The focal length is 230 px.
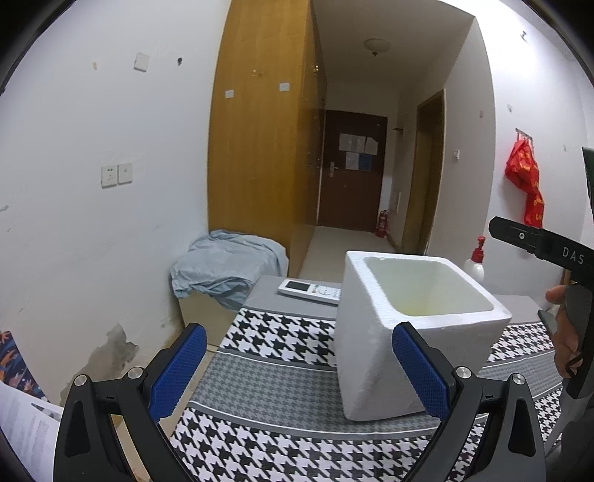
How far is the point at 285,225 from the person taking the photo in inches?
56.14

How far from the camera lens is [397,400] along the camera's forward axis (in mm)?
202

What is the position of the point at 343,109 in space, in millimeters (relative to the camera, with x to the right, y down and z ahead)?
(742, -2475, 3178)

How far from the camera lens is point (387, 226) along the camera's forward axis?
3588mm

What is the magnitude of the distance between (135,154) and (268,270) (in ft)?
2.972

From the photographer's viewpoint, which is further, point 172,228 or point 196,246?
point 196,246

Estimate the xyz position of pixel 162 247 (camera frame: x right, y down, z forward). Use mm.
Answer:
(-708, -54, 1034)

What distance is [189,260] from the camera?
45.60 inches

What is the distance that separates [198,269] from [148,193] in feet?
1.525

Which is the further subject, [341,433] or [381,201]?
[381,201]

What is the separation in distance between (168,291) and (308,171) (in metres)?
1.556

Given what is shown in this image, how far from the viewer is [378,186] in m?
3.570

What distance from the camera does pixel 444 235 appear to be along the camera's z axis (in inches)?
66.09

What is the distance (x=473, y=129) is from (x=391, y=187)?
2.360m

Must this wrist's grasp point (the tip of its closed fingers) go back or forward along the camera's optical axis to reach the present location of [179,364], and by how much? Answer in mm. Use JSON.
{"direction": "back", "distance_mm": 52}

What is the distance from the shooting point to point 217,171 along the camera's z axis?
1.354 m

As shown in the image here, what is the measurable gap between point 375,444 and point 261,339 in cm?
24.6

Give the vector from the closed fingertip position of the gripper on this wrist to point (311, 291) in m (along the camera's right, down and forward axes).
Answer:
(0.028, 0.038, 0.360)

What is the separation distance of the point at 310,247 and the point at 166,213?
2.103 metres

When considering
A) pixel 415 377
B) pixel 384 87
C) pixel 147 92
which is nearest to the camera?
pixel 415 377

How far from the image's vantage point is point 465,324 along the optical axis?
161mm

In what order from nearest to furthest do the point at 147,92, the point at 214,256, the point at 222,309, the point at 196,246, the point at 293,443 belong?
1. the point at 293,443
2. the point at 147,92
3. the point at 222,309
4. the point at 214,256
5. the point at 196,246

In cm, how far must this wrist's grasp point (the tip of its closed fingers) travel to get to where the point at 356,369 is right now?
13.6

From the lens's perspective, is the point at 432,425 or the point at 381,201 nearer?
the point at 432,425

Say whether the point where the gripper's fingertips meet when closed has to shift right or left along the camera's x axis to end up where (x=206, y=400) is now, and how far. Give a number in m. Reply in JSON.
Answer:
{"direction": "left", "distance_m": 0.120}

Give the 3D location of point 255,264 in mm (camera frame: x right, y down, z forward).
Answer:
(-218, 36, 1158)

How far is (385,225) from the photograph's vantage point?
11.772 feet
